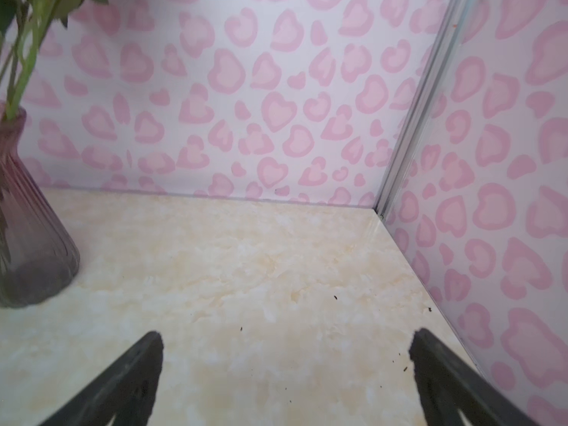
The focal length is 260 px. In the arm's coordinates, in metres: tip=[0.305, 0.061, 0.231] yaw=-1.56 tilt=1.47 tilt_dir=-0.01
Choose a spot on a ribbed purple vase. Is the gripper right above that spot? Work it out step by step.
Ribbed purple vase: pixel (2, 215)
Spot straight below the gripper: below the picture
Error right in the picture: about -0.278 m
Error up in the picture: about 0.166 m
Picture right, in the arm's axes = (cos(yaw), sin(yaw)) = (cos(-1.56), sin(-1.56)) = (0.011, -1.000)
Picture up, in the arm's axes = (-sin(yaw), cos(yaw)) = (1.000, 0.011)
Move = error right * picture right + error up * picture up = -0.278 * (0.011, -1.000) + 0.166 * (1.000, 0.011) = (0.163, 0.280) m
Goal = tip + move = (0.305, 0.061) + (0.163, 0.280) = (0.468, 0.341) m
Length of the move = sqrt(0.163^2 + 0.280^2) = 0.324 m
Lined up (within 0.02 m)? 0.324 >= 0.02, so no
